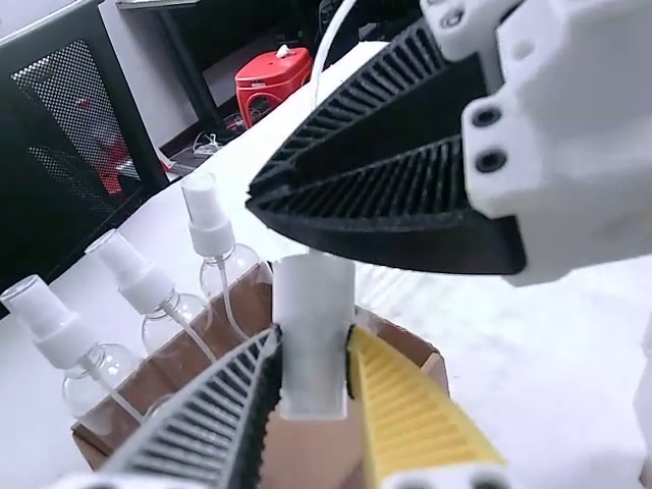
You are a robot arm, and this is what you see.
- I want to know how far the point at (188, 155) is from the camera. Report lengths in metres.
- It's about 2.20 m away.
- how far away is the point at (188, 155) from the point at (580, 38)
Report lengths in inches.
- 89 in
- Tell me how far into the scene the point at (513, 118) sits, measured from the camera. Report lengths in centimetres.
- Approximately 9 cm.
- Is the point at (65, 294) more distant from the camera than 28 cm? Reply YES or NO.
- YES
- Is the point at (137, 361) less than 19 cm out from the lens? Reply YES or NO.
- NO
